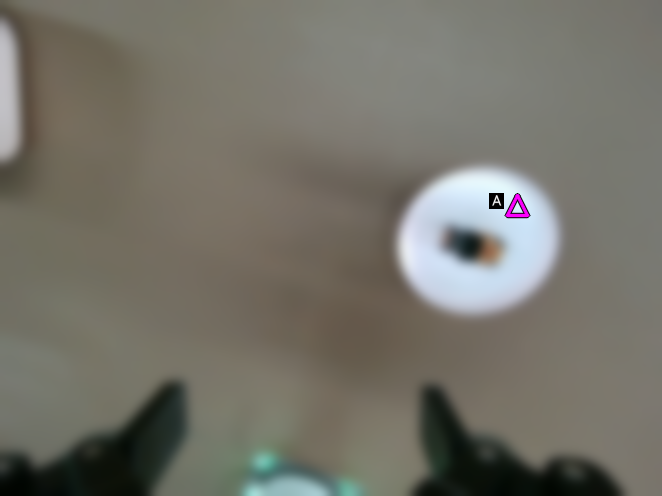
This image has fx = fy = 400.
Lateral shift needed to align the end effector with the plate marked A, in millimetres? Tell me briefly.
About 233 millimetres to the right.
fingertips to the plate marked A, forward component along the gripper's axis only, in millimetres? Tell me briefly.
Roughly 319 millimetres.
